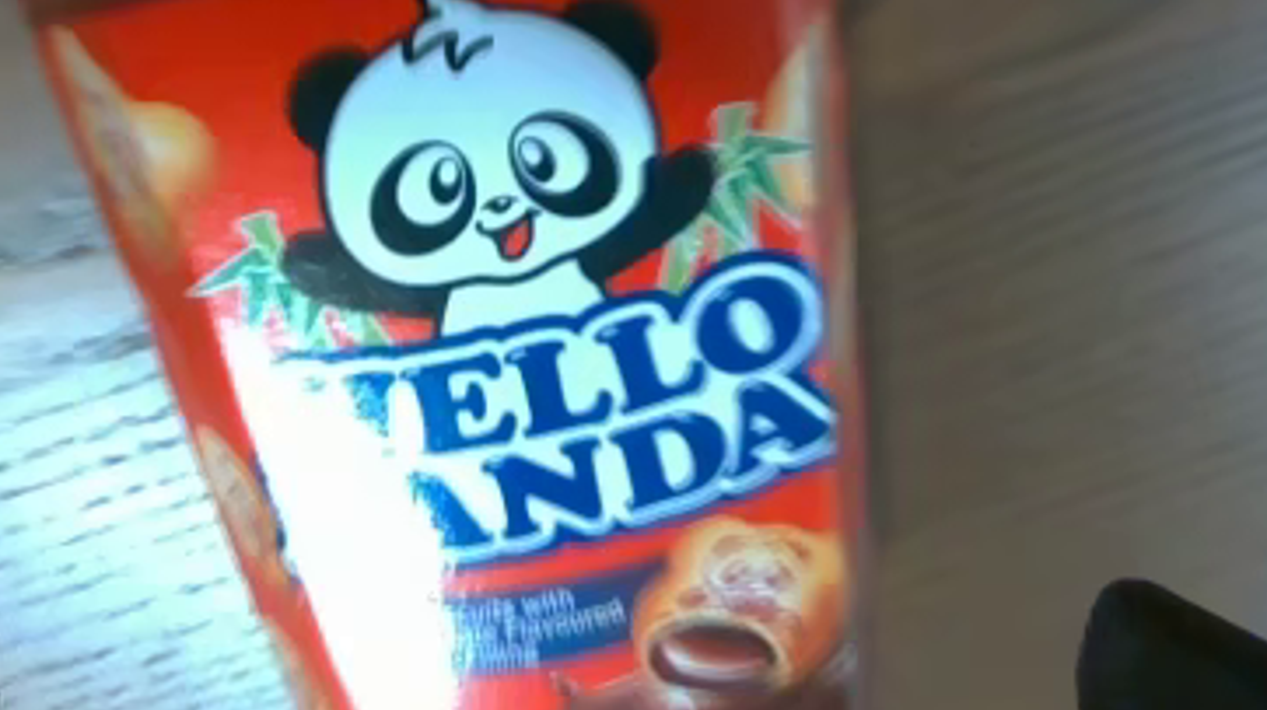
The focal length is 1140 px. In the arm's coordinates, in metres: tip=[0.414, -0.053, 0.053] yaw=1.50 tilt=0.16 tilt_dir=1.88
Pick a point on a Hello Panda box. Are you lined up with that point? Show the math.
Hello Panda box: at (523, 337)
Where the gripper would land: (476, 516)
Error right in the image ~ 0.005 m
Error up in the image ~ 0.020 m
Image right, in the arm's axes = (cos(yaw), sin(yaw)) = (cos(1.50), sin(1.50)) = (0.071, 0.997)
Image up, in the arm's axes = (-sin(yaw), cos(yaw)) = (-0.997, 0.071)
Move = error right * image right + error up * image up = 0.005 * (0.071, 0.997) + 0.020 * (-0.997, 0.071) = (-0.020, 0.006) m
Target = tip + move = (0.414, -0.053) + (-0.020, 0.006) = (0.394, -0.047) m
Distance to move = sqrt((-0.020)**2 + 0.006**2) = 0.021 m
Lined up (within 0.02 m)? 0.021 >= 0.02, so no
